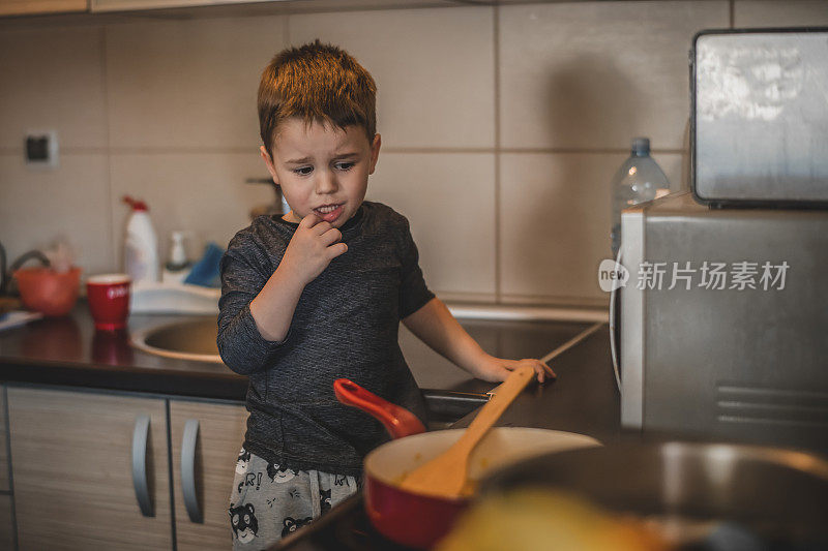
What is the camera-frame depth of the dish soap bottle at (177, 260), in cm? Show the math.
Edge pixels: (184, 231), (173, 283)
Physical size across the view ≈ 11.2 cm
Apparent size = √((184 - 173)² + (283 - 231)²) = 53 px
Focal length ≈ 900 px
Depth = focal length · physical size / apparent size = 900 · 11.2 / 53 = 190.2 cm
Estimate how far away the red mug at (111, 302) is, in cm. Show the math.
Edge pixels: (110, 273), (110, 332)
Physical size across the view ≈ 11.0 cm
Apparent size = 332 - 273 = 59 px
Depth = focal length · physical size / apparent size = 900 · 11.0 / 59 = 167.8 cm
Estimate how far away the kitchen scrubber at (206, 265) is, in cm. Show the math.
Edge pixels: (210, 242), (201, 287)
Physical size across the view ≈ 9.5 cm
Apparent size = √((210 - 201)² + (287 - 242)²) = 46 px
Depth = focal length · physical size / apparent size = 900 · 9.5 / 46 = 185.9 cm
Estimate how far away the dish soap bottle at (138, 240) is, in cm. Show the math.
Edge pixels: (133, 196), (137, 284)
Physical size across the view ≈ 19.0 cm
Apparent size = √((137 - 133)² + (284 - 196)²) = 88 px
Depth = focal length · physical size / apparent size = 900 · 19.0 / 88 = 194.3 cm
